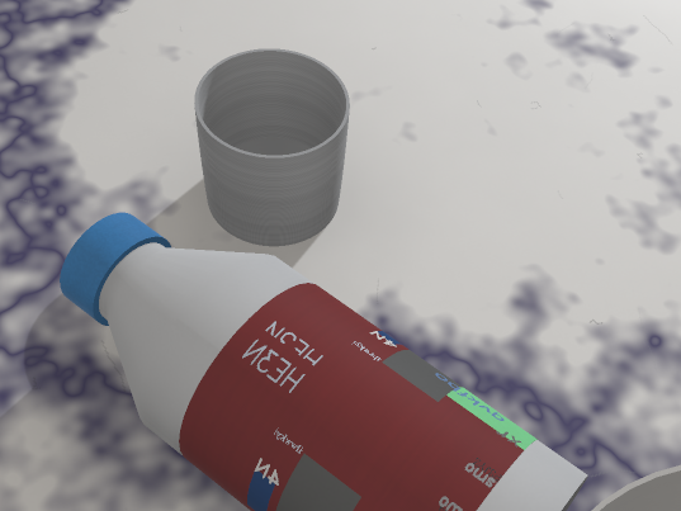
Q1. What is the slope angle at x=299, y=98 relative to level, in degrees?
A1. 89

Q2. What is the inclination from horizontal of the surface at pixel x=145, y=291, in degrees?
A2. 36

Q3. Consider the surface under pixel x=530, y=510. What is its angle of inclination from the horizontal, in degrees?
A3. 2

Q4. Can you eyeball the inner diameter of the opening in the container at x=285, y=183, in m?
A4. 0.045

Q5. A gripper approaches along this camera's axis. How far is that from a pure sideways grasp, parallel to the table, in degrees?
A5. 53

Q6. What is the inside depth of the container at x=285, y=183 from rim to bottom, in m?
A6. 0.039

